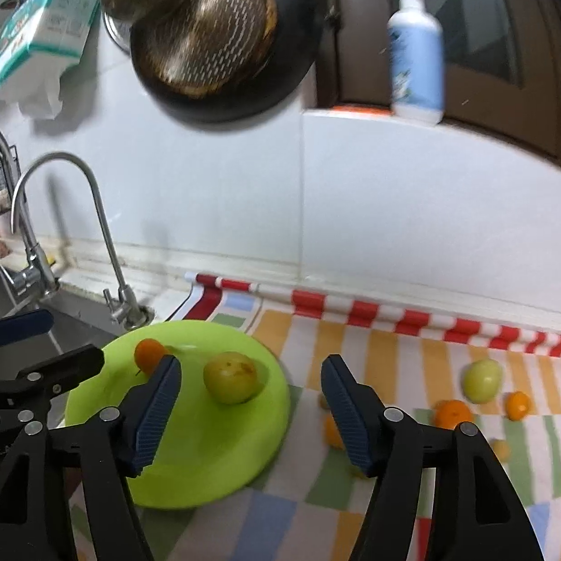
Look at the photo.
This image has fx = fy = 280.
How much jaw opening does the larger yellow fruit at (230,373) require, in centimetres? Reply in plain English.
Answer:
Approximately 4.7cm.
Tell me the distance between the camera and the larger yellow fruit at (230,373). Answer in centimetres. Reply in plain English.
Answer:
The depth is 22.6cm.
